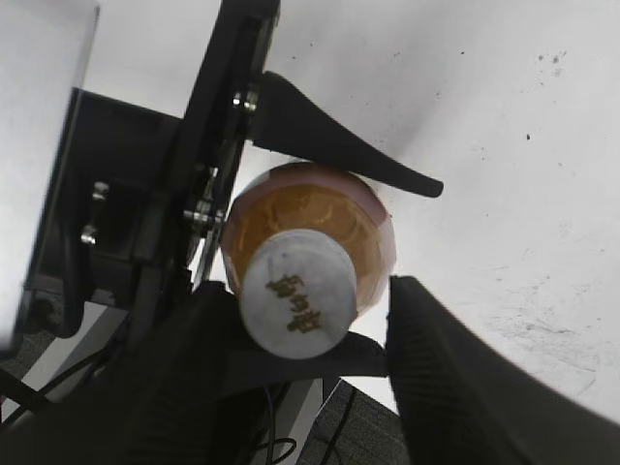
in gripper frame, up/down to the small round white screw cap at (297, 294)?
Up by 1.0 centimeters
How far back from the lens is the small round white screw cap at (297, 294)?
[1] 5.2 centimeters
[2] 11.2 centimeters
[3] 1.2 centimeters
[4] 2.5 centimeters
[2] 11.2 centimeters
